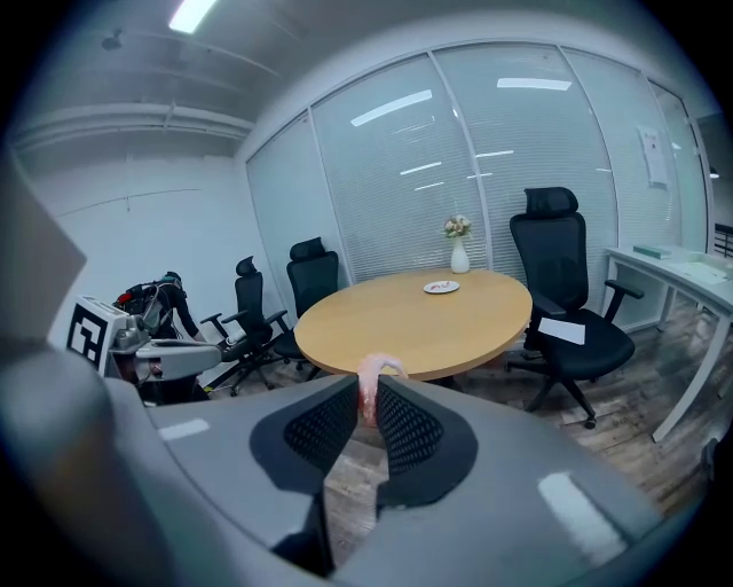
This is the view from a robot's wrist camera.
**Which is farther out, the spot at pixel (504, 311) or the spot at pixel (283, 201)?
A: the spot at pixel (283, 201)
B: the spot at pixel (504, 311)**
A: the spot at pixel (283, 201)

**Quick sanity check: the spot at pixel (220, 298) more than 1.1 m out from the camera?
A: No
B: Yes**
B: Yes

**From the camera's viewpoint, is the spot at pixel (441, 362) closer in than the spot at pixel (432, 217)?
A: No
B: Yes**
B: Yes

**What's the depth of the spot at pixel (356, 228) in this frame?
A: 0.59 m
B: 2.82 m
C: 1.29 m**
C: 1.29 m

**From where this photo was taken, how far away is the spot at pixel (499, 359)?
A: 1.03 m
B: 2.20 m**
A: 1.03 m

**distance the spot at pixel (432, 217) and the spot at pixel (499, 359)
A: 0.74 m
B: 1.12 m**
B: 1.12 m

